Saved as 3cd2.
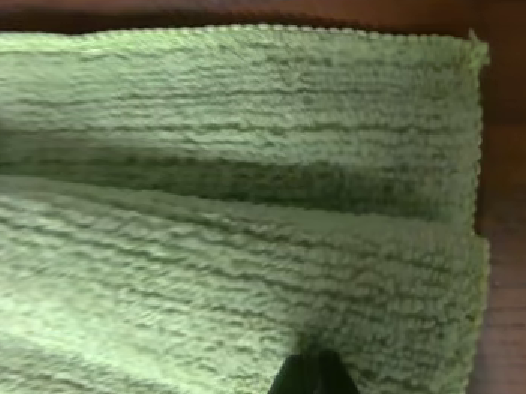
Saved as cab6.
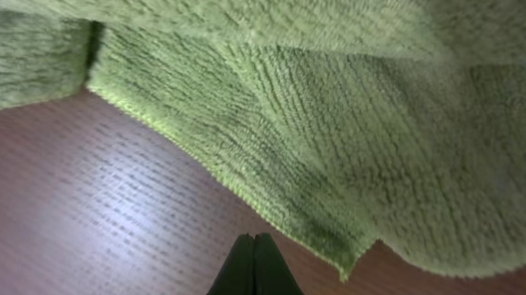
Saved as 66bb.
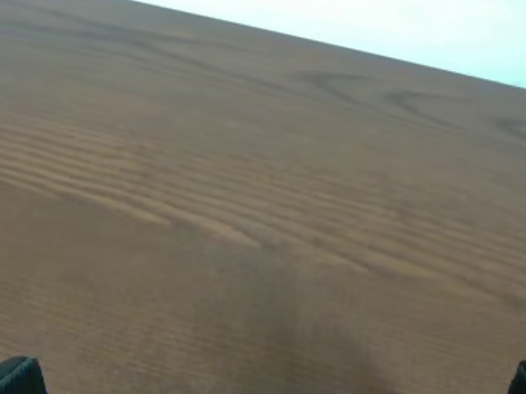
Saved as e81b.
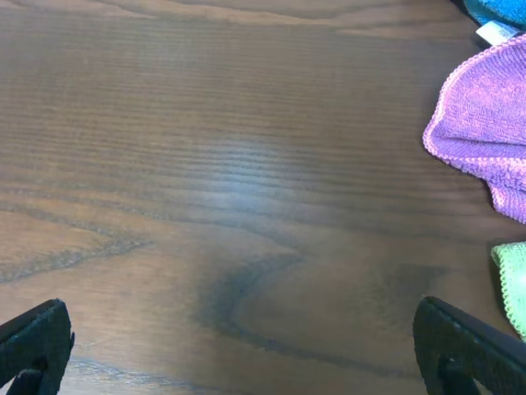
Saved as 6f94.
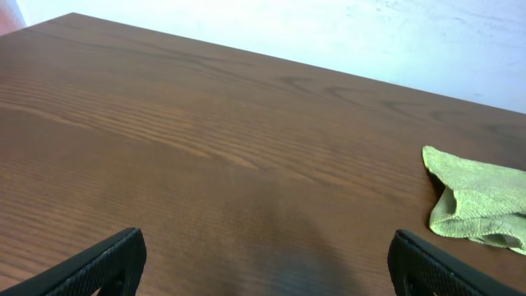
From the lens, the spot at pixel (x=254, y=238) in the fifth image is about 25.9 centimetres away.
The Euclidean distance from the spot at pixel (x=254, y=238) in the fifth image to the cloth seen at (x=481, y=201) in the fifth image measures 29.6 centimetres.
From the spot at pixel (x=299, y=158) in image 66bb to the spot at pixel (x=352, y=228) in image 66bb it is 8.4 centimetres.
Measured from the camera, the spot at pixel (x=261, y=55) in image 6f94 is 59.4 centimetres away.
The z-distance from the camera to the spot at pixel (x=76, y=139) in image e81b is 21.2 centimetres.
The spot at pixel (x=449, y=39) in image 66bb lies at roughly 59.2 centimetres from the camera.
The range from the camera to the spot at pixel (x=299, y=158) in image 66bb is 41.1 centimetres.
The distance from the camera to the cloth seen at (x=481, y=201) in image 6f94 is 33.5 centimetres.
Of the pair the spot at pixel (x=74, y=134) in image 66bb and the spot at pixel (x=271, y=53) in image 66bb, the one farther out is the spot at pixel (x=271, y=53) in image 66bb.
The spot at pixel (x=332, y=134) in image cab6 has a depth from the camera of 11.2 centimetres.
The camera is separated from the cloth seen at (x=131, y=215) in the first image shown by 10.6 centimetres.
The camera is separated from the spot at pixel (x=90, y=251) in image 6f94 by 7.3 centimetres.
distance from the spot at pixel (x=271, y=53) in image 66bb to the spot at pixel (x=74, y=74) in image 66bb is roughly 20.8 centimetres
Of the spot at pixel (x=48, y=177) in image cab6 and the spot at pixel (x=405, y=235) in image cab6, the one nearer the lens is the spot at pixel (x=405, y=235) in image cab6.
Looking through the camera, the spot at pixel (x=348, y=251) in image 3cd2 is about 9.3 centimetres away.
